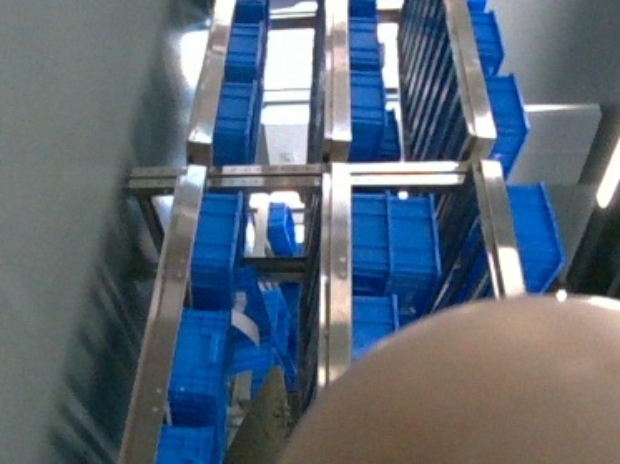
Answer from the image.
**I'd like the distance from the camera to the point at x=424, y=408.
A) 0.134 meters
B) 0.214 meters
C) 0.084 meters**
C) 0.084 meters

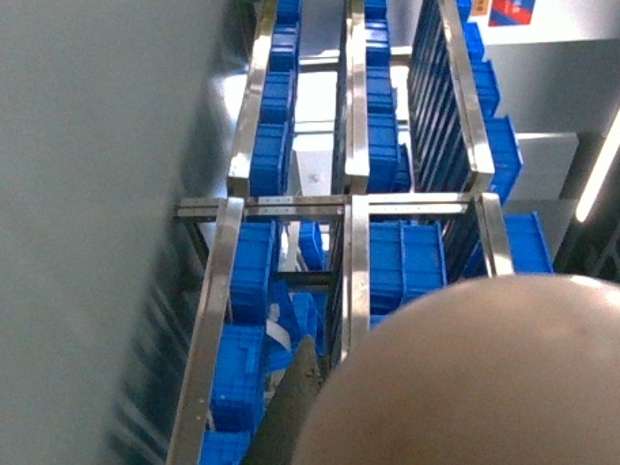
**I'd like the distance from the camera to the point at x=617, y=431.
A) 0.116 meters
B) 0.200 meters
C) 0.068 meters
D) 0.344 meters**
C) 0.068 meters

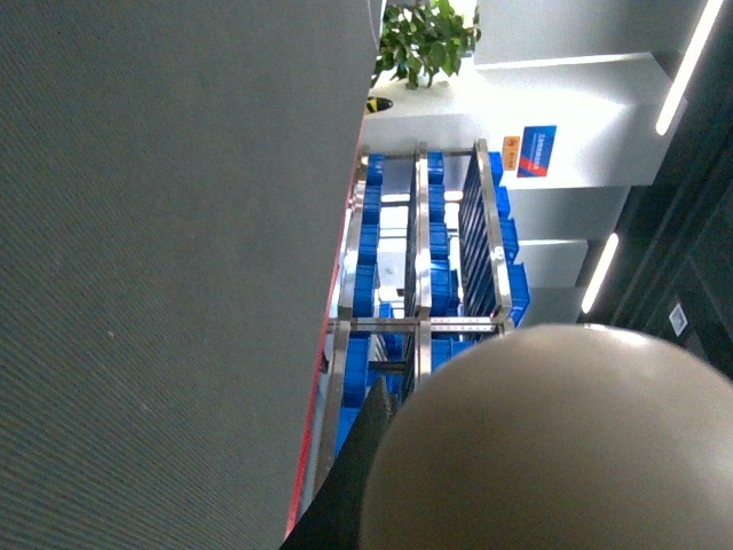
**I'd like the distance from the camera to the point at x=76, y=69.
A) 1.115 meters
B) 0.339 meters
C) 0.615 meters
D) 0.187 meters**
D) 0.187 meters

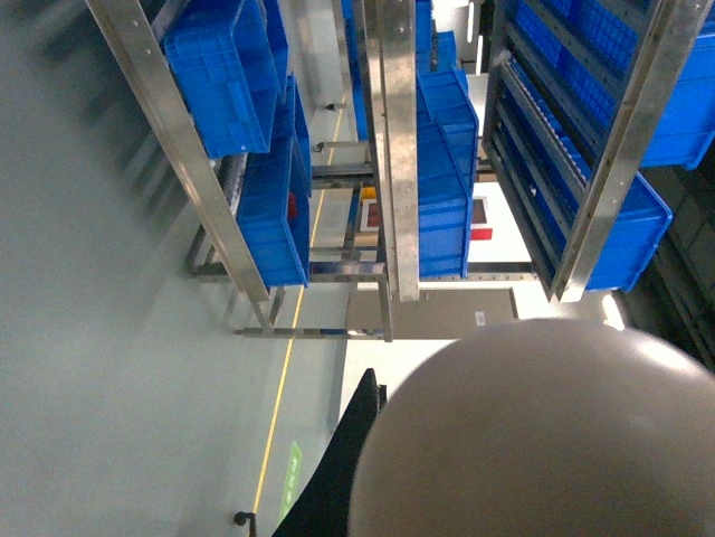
**I'd like the distance from the camera to the point at x=502, y=78.
A) 1.009 meters
B) 1.839 meters**
B) 1.839 meters

